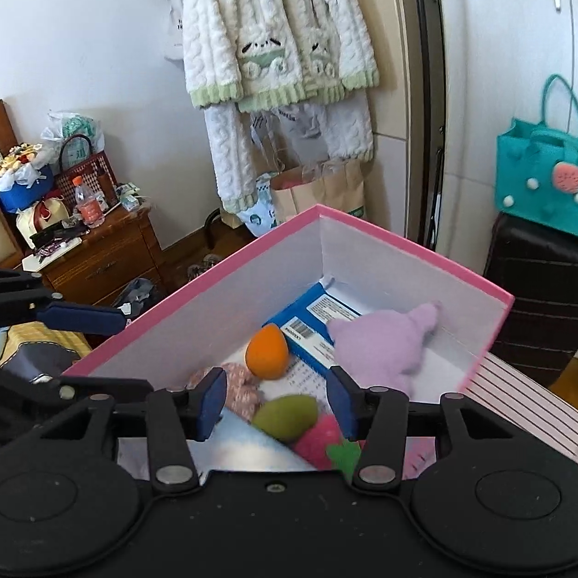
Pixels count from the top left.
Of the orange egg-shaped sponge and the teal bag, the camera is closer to the orange egg-shaped sponge.
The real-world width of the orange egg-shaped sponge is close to 4.2cm.
